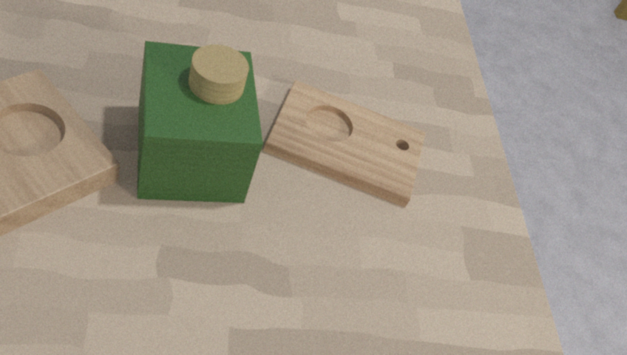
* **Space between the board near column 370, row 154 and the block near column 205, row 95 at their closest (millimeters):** 14 mm
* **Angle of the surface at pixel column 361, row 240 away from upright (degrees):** 90°
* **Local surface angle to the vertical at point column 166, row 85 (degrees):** 90°
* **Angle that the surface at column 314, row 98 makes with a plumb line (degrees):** 90°
